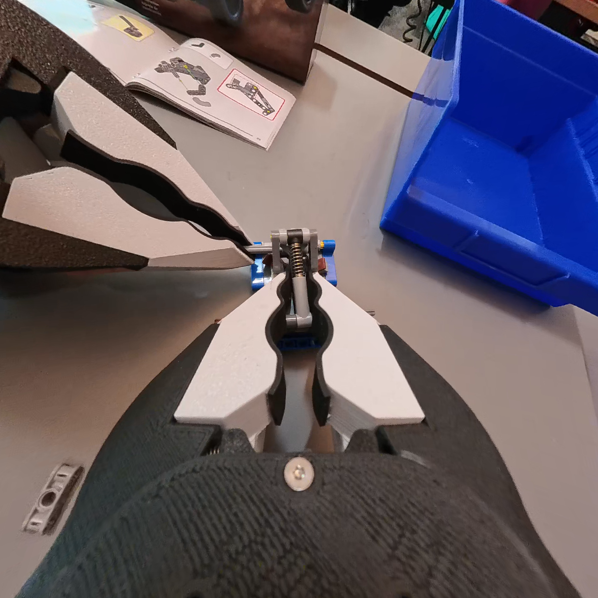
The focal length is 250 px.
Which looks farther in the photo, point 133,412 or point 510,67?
point 510,67

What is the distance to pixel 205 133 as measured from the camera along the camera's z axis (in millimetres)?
226

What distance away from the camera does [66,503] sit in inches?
4.29

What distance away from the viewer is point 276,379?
73 millimetres

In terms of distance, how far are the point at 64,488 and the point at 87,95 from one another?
0.518 feet

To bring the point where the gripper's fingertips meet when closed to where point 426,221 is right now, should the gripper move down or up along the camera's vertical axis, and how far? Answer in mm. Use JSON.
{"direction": "up", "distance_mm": 43}

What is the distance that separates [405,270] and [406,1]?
2093 millimetres

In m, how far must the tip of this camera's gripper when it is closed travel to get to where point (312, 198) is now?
0.105

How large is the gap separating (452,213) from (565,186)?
0.226m

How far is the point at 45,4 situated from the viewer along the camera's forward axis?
0.779 feet

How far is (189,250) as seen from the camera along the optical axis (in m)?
0.118

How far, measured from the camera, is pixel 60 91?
0.089 metres

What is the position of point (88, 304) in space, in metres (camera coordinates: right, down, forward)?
(-0.121, 0.003, 0.144)

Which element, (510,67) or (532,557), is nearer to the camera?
(532,557)

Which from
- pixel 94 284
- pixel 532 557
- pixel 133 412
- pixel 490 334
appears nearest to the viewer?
pixel 532 557

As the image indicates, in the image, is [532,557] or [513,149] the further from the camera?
[513,149]

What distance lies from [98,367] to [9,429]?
3.9 cm

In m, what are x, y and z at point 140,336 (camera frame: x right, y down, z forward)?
(-0.091, 0.021, 0.144)

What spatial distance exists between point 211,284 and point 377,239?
145 millimetres

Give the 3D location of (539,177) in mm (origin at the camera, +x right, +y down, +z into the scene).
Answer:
(307, -155, 321)

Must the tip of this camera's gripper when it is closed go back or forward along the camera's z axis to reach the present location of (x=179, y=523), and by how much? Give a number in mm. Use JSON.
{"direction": "back", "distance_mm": 109}

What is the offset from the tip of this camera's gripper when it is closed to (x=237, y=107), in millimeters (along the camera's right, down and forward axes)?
(-60, -173, 93)

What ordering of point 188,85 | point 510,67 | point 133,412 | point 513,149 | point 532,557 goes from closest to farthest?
1. point 532,557
2. point 133,412
3. point 188,85
4. point 510,67
5. point 513,149

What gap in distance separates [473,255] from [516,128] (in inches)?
11.33

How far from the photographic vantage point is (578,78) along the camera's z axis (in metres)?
0.291

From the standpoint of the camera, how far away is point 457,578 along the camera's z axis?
3.8 centimetres

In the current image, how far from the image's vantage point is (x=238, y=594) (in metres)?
0.037
